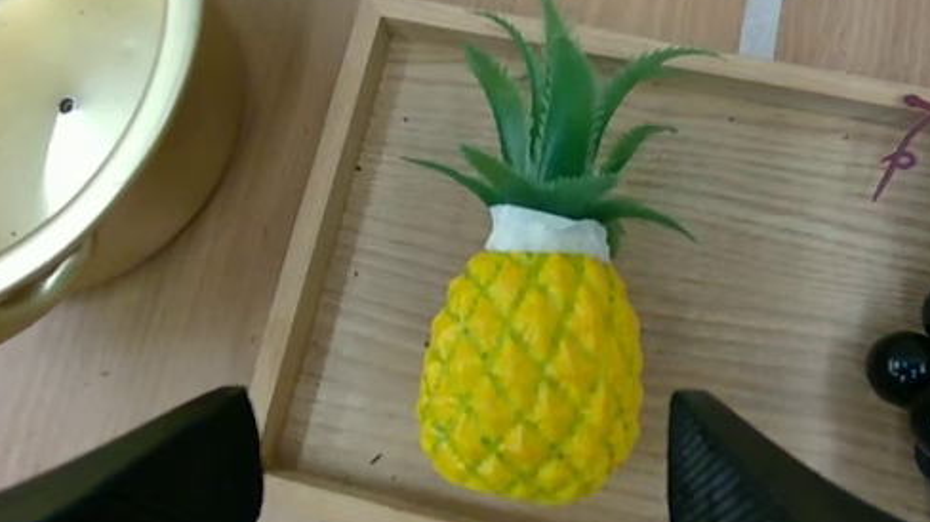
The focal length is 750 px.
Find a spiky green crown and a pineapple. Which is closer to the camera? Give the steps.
Spiky green crown: at (547, 172), depth ≈ 19.2 cm
Pineapple: at (530, 397), depth ≈ 16.9 cm
Depths: 16.9 < 19.2
Answer: pineapple
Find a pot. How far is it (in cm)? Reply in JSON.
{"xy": [86, 73], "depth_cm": 26.8}
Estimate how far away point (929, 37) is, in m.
0.249
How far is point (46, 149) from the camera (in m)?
0.263
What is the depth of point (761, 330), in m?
0.225
